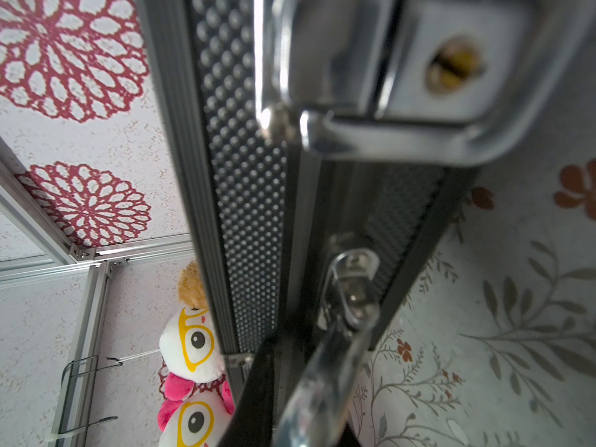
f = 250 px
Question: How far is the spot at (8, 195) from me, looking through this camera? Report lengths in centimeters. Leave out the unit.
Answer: 35.0

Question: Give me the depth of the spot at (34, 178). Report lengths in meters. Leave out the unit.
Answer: 0.376

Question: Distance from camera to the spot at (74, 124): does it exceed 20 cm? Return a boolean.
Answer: True

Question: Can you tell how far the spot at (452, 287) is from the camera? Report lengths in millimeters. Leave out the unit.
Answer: 128

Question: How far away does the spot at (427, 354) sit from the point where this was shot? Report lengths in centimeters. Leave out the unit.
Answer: 15.1

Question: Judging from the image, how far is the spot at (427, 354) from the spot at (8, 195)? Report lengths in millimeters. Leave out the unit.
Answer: 552

